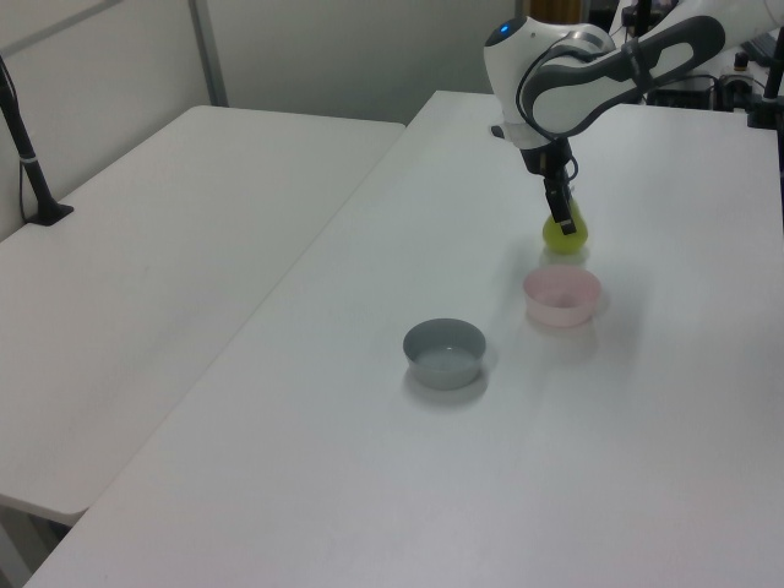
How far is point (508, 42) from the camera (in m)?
1.039
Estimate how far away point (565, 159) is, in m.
1.162
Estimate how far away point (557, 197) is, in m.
1.160
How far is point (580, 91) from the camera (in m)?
0.955
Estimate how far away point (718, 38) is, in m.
0.875
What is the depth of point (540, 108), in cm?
98.4
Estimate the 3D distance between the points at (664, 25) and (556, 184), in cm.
32.3
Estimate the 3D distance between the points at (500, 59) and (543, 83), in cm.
11.0
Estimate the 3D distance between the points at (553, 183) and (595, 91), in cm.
24.5
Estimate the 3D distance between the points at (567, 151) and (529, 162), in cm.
6.0
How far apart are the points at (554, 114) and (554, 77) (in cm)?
4.6
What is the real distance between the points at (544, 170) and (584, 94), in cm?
22.1
